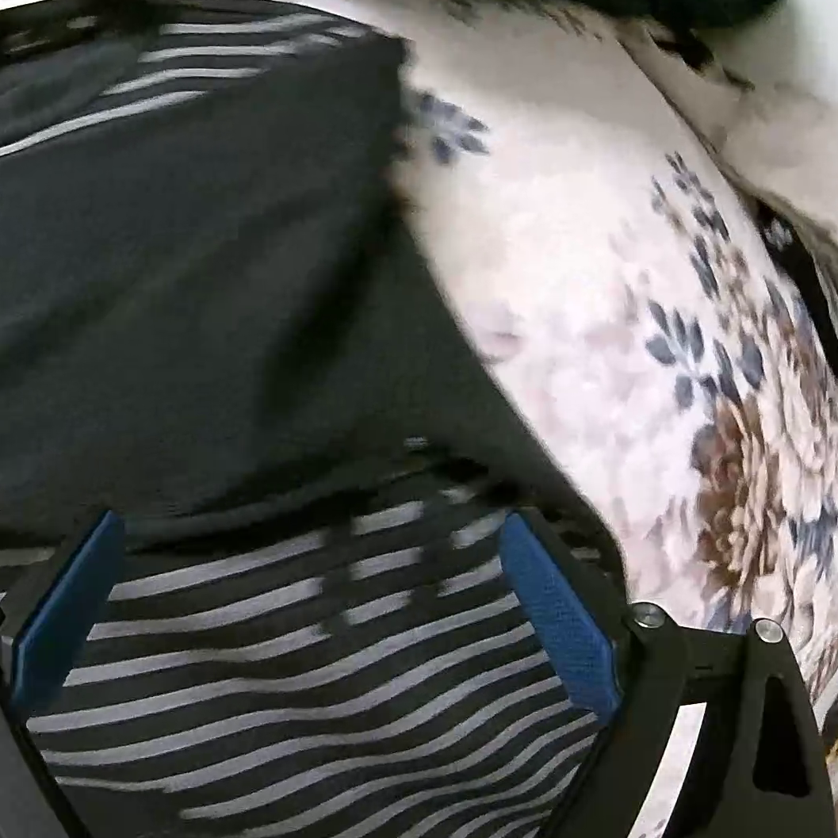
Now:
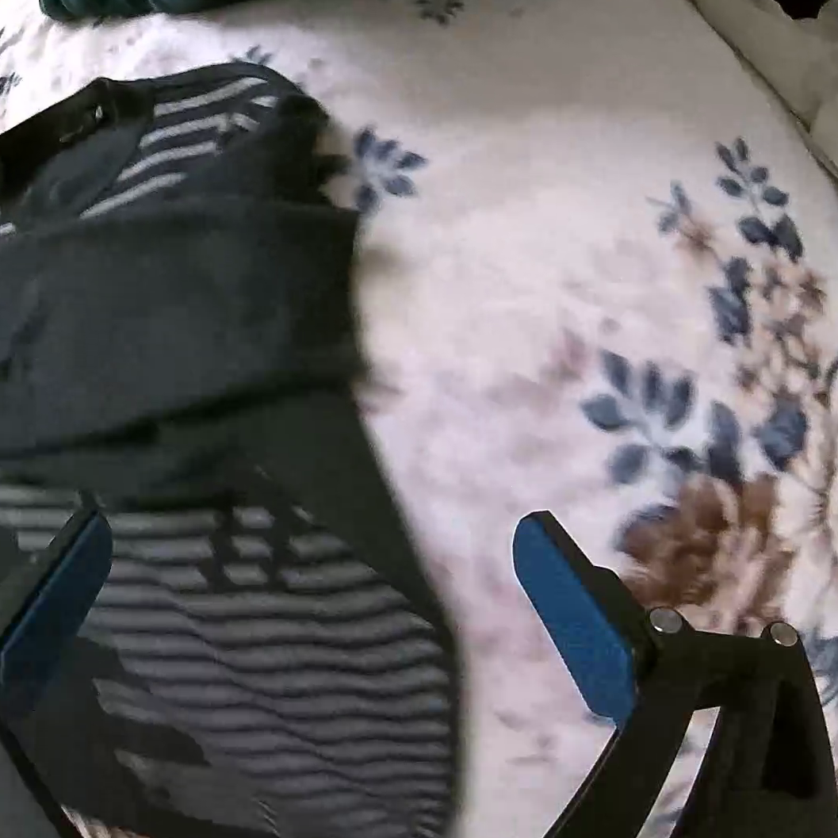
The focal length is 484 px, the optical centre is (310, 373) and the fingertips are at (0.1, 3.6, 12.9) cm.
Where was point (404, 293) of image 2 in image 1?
[497, 242]
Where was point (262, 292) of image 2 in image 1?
[360, 226]
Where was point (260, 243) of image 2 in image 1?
[367, 166]
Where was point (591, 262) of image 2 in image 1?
[622, 229]
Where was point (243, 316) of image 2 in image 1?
[341, 250]
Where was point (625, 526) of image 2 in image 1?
[692, 445]
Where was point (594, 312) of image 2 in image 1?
[633, 269]
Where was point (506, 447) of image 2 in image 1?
[608, 384]
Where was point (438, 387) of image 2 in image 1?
[549, 332]
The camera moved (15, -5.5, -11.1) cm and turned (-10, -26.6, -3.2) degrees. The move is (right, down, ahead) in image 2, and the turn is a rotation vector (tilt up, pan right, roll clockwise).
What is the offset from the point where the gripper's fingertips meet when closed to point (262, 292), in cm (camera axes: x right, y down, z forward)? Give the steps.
Match in image 1: (360, 226)
Lens distortion: small
Corrected for the turn = (360, 226) rotated by (10, 26.6, 3.2) degrees = (649, 97)
Disparity in x = 649 - 262 = 387 px
Pixels from centre = 649 - 310 = 339 px
Depth = (focal length · move right - pixels from centre · move ahead) / disparity = (484 · 15 - 339 · (-11.1)) / 387 = (7260 - (-3762.9)) / 387 = 11022.9 / 387 = 28.5 cm
Right of the camera = (x - centre x) · depth / focal length = (262 - 310) · 28.5 / 484 = -2.8 cm
Down from the camera = (y - centre y) · depth / focal length = (292 - 373) · 28.5 / 484 = -4.8 cm
Offset = (right, down, depth) - fingertips = (-2.8, -4.8, 28.5) - (0.1, 3.6, 12.9) = (-2.9, -8.4, 15.6) cm
If I closed now, would that point be between the fingertips? no
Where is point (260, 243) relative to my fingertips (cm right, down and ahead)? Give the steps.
Match in image 1: (367, 166)
Lens distortion: small
Corrected for the turn = (367, 166) rotated by (10, 26.6, 3.2) degrees = (672, 9)
Disparity in x = 672 - 260 = 412 px
Pixels from centre = 672 - 310 = 362 px
Depth = (focal length · move right - pixels from centre · move ahead) / disparity = (484 · 15 - 362 · (-11.1)) / 412 = (7260 - (-4018.2)) / 412 = 11278.2 / 412 = 27.4 cm
Right of the camera ≈ -2.9 cm
Down from the camera ≈ -7.5 cm
Offset = (right, down, depth) - fingertips = (-2.9, -7.5, 27.4) - (0.1, 3.6, 12.9) = (-3.0, -11.1, 14.5) cm
If I closed now, would that point be between the fingertips? no
